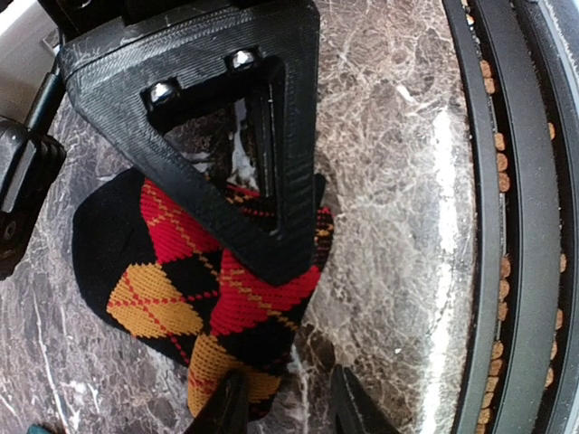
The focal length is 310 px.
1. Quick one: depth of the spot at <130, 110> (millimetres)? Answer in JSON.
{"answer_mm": 62}
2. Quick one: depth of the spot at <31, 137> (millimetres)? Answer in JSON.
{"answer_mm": 64}
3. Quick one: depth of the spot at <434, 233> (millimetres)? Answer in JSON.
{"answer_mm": 105}
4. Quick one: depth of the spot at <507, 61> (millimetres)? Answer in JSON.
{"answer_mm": 103}
